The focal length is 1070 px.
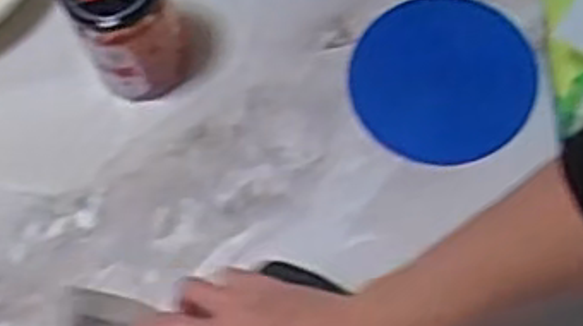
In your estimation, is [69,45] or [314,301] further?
[69,45]

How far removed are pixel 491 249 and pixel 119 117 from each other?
322mm

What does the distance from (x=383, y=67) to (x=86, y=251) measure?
0.790 feet

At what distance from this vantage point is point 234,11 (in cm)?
77.2

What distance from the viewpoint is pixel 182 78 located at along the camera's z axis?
76.0 cm

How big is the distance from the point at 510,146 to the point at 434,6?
0.407 feet

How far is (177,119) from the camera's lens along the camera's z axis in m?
0.750

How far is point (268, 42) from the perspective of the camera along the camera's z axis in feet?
2.514

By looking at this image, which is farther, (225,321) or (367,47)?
(367,47)

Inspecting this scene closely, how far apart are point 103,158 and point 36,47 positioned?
0.320 ft

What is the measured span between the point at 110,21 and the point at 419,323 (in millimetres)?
275

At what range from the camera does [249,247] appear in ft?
2.324

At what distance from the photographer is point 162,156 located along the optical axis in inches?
29.16

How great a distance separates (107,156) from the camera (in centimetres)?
74.5

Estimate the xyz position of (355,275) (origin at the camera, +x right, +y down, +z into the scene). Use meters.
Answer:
(0.042, 0.074, 0.695)

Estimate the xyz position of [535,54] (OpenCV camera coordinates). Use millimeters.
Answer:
(171, -76, 740)

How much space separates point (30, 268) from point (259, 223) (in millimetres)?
157

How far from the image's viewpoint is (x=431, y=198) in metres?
0.710

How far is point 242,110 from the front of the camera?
2.456 feet

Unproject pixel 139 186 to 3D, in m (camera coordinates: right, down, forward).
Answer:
(-0.103, 0.016, 0.735)

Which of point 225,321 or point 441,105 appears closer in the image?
point 225,321
